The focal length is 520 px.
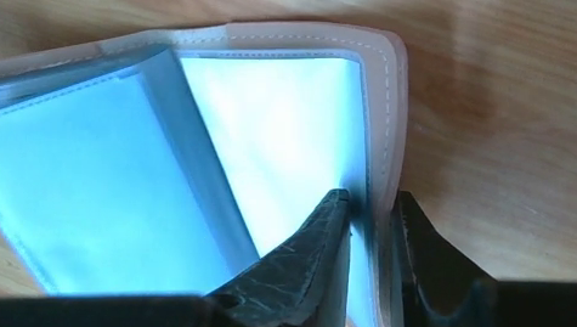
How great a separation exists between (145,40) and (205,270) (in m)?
0.07

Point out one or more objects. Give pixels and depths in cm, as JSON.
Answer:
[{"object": "pale pinkish cover", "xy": [388, 99], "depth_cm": 13.1}]

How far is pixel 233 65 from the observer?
0.14m

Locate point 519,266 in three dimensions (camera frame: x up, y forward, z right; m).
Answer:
(-0.031, 0.148, 0.068)

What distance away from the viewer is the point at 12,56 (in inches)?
7.67

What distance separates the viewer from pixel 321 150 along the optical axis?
14.8cm

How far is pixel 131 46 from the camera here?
16.3 cm

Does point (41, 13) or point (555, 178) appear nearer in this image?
point (555, 178)

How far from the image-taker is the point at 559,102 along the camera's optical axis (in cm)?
11.4

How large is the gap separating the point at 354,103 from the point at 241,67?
3.3cm

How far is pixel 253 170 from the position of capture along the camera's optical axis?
162 mm

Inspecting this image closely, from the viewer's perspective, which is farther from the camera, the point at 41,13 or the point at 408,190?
the point at 41,13

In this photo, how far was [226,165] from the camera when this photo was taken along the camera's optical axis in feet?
0.54

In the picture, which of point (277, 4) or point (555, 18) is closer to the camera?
point (555, 18)

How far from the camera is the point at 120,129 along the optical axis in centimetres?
14.6

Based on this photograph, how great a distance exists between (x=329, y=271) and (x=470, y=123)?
6.1 centimetres

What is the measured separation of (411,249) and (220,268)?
0.09 meters

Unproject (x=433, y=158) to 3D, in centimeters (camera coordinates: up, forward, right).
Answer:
(0.1, 13.9, 4.0)
